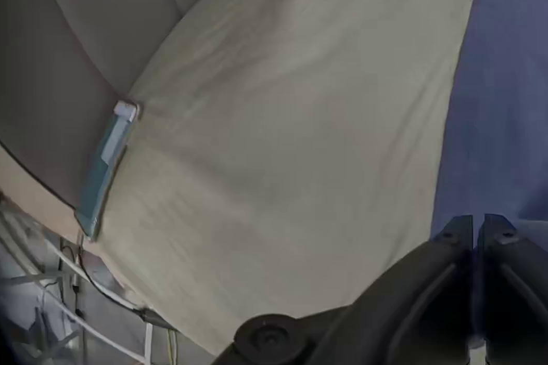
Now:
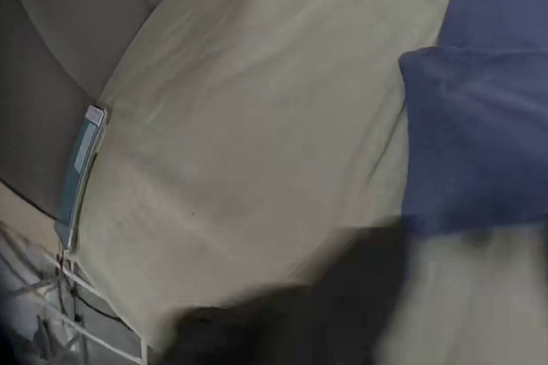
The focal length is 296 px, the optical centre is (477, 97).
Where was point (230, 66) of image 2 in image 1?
[268, 71]
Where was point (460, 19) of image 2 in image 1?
[478, 37]
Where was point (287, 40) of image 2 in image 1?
[323, 51]
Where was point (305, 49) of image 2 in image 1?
[341, 59]
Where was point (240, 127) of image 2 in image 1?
[281, 124]
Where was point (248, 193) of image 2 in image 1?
[289, 182]
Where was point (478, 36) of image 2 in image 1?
[494, 52]
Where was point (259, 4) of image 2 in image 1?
[294, 17]
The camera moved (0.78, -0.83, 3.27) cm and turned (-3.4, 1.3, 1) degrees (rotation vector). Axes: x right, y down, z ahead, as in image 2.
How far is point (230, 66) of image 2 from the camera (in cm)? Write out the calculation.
Same point in image 1: (268, 71)
Lens distortion: too large to triangulate
Depth by eye ~ 18.9 cm
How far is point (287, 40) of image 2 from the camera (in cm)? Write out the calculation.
Same point in image 1: (323, 51)
Lens distortion: too large to triangulate
Depth by eye ~ 20.9 cm
